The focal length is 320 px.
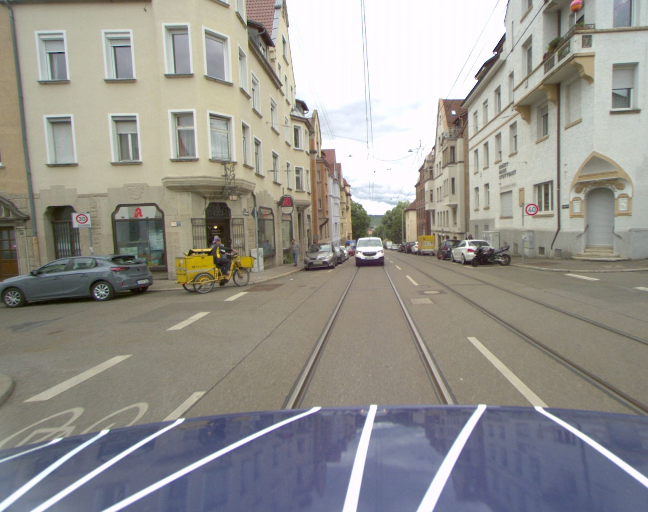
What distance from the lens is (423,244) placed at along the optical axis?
1289 inches

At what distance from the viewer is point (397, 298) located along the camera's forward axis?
8865 millimetres

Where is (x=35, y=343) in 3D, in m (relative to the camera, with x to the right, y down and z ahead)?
(-5.41, 1.66, 7.23)

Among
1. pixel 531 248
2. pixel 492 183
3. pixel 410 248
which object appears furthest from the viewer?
pixel 410 248

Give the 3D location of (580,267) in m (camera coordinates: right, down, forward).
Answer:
(10.52, 0.50, 11.65)

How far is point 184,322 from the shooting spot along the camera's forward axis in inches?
310

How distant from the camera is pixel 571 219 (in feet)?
42.5

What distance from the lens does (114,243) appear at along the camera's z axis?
14.8 meters

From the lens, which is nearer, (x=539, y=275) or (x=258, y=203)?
(x=539, y=275)

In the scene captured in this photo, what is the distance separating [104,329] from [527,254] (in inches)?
722

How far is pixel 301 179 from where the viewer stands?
26.1 m

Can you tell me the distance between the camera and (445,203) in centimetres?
3362

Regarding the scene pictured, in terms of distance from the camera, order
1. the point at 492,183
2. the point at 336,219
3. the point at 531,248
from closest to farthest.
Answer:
the point at 531,248 < the point at 492,183 < the point at 336,219

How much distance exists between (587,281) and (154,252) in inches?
655

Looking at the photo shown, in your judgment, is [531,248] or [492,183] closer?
[531,248]

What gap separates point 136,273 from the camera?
452 inches

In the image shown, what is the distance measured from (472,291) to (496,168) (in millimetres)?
16069

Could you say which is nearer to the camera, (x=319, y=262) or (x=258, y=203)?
(x=258, y=203)

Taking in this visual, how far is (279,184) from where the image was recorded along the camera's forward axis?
21.1 metres

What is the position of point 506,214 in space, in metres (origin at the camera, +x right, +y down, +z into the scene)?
(12.54, -2.82, 20.11)

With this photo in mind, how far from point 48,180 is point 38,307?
5817 mm

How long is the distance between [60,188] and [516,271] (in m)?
19.6

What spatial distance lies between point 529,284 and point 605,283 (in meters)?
2.16
